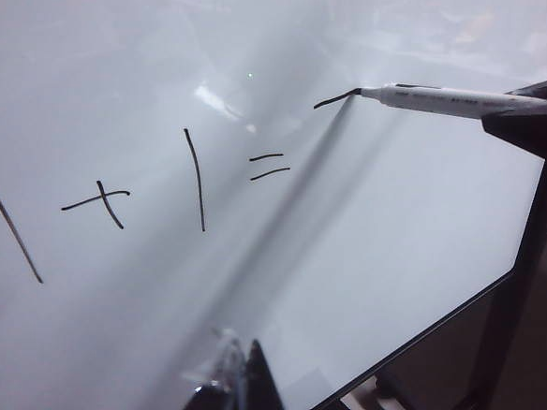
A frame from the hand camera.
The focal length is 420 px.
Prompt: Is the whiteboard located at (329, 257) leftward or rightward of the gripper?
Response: Going by the photo, right.

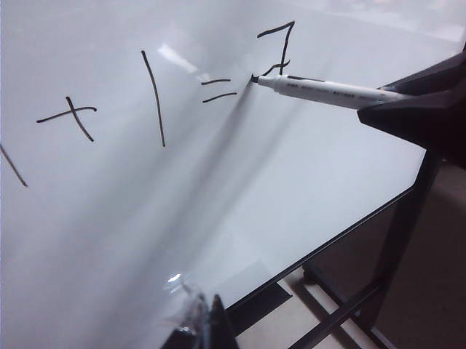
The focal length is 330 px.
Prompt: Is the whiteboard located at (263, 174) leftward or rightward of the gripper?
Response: Going by the photo, right.

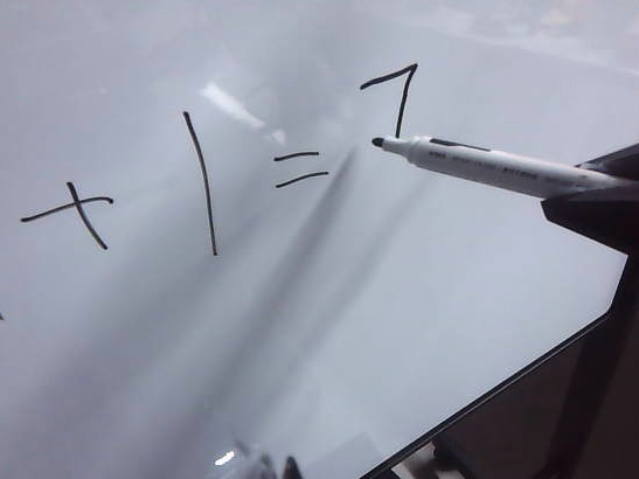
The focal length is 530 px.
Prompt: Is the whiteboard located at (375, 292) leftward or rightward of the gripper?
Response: Going by the photo, right.

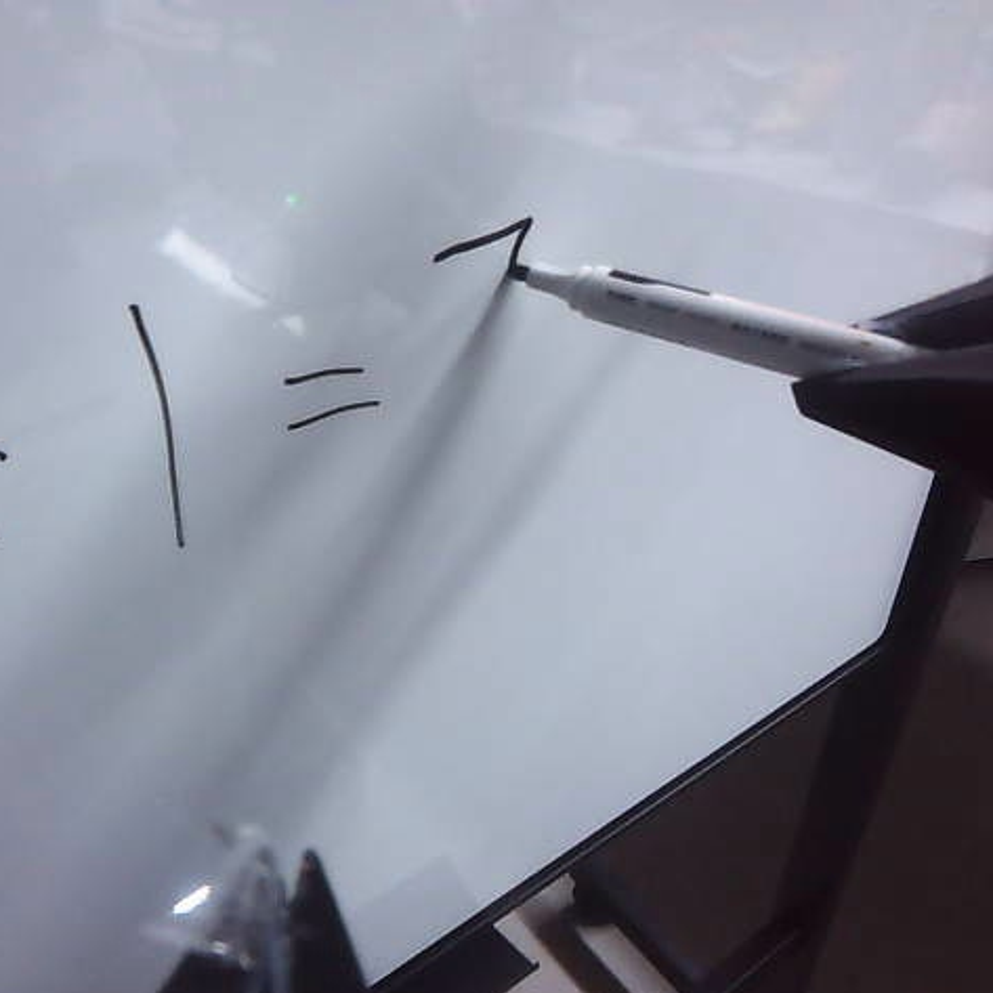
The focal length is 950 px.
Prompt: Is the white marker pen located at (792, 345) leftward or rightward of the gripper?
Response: Going by the photo, right.

